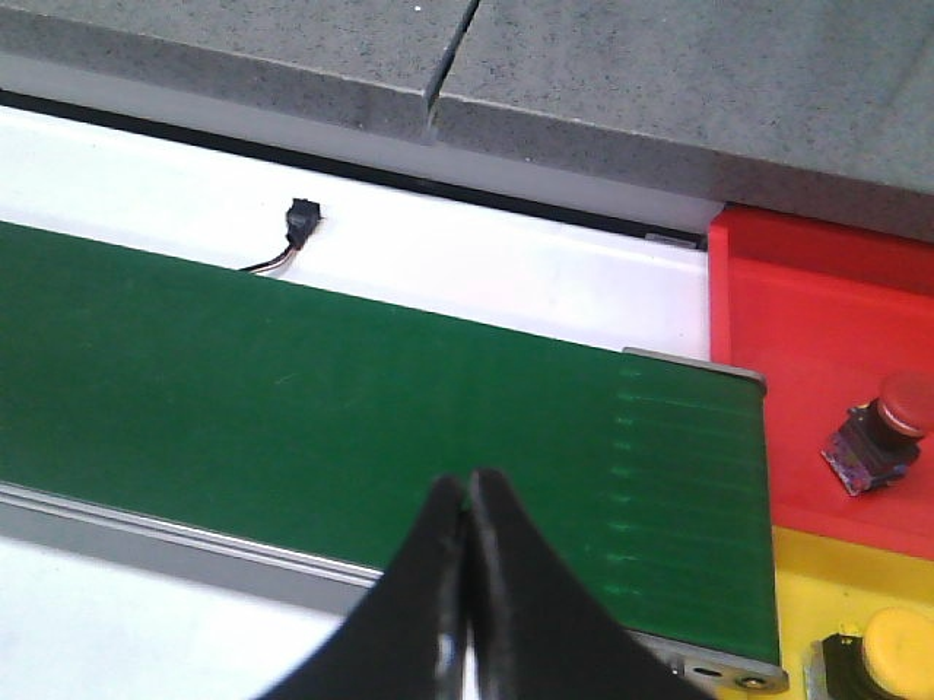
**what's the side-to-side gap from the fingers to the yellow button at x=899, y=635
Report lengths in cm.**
Close to 17.9 cm right.

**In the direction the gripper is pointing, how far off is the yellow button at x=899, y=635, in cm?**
Roughly 14.4 cm ahead of the tips.

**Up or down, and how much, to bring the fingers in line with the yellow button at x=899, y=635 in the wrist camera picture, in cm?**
It's 15.5 cm down.

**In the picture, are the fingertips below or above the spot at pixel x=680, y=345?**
The fingertips appear below the spot at pixel x=680, y=345 in the picture.

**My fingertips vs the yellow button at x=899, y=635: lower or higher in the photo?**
The fingertips are higher in the photo.

